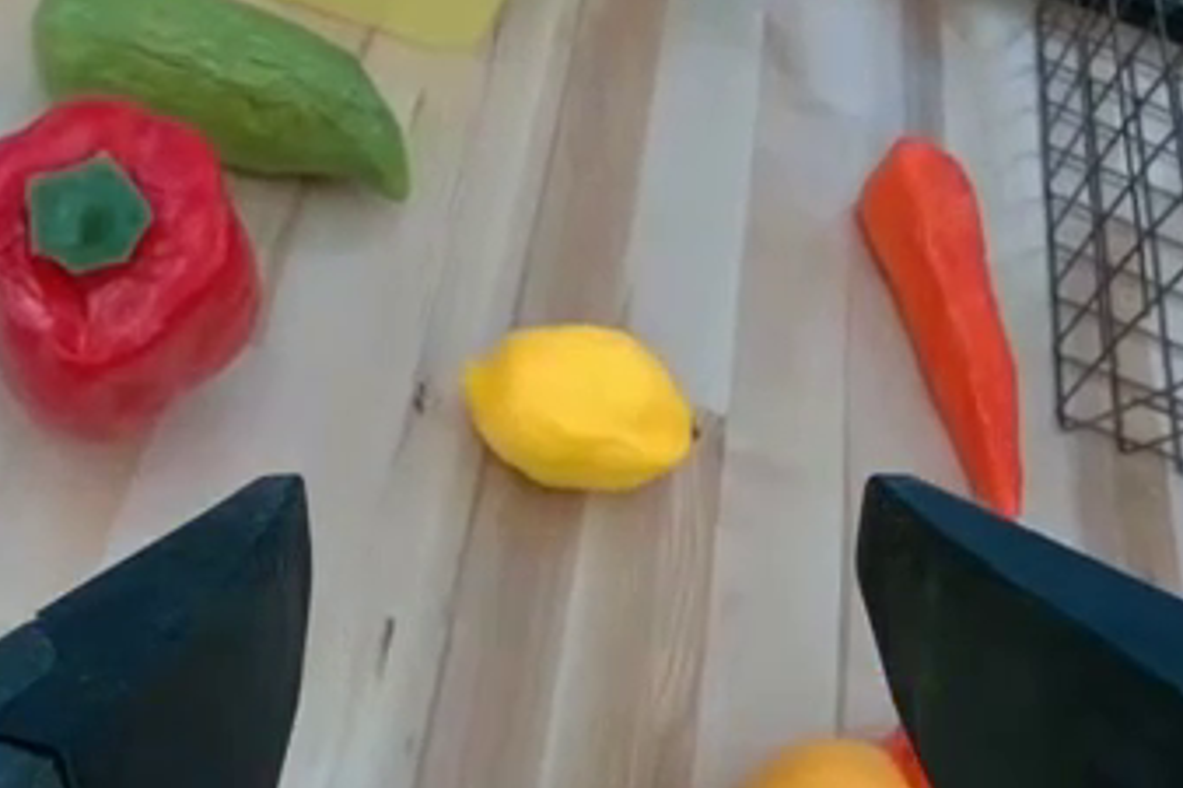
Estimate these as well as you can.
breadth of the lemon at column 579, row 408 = 64 millimetres
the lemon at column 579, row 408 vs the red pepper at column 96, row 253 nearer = the red pepper
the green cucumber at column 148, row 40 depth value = 348 millimetres
